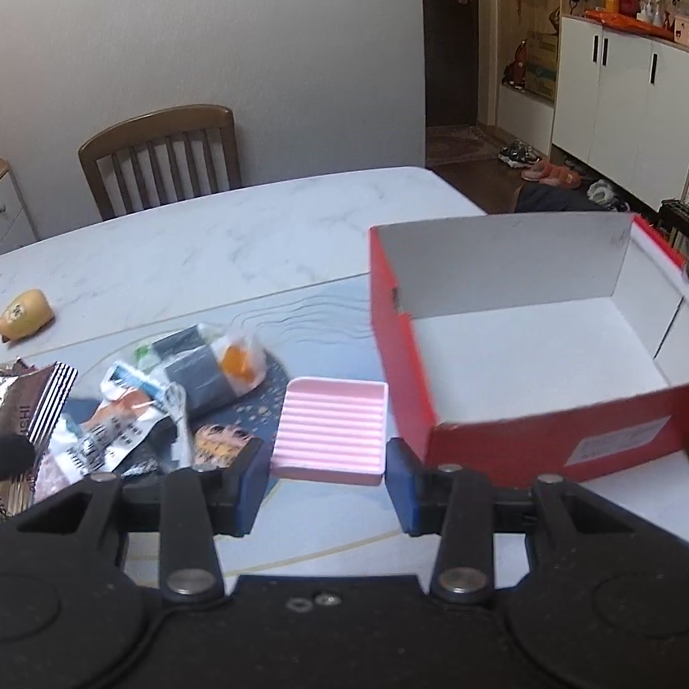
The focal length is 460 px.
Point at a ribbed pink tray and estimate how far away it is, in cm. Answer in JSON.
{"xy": [333, 421], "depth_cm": 16.5}
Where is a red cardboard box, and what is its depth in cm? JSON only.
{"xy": [540, 343], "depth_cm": 41.1}
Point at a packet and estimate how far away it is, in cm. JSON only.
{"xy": [3, 399], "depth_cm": 18.6}
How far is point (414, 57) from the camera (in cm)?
119.1
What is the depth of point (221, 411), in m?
0.39
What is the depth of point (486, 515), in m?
0.07
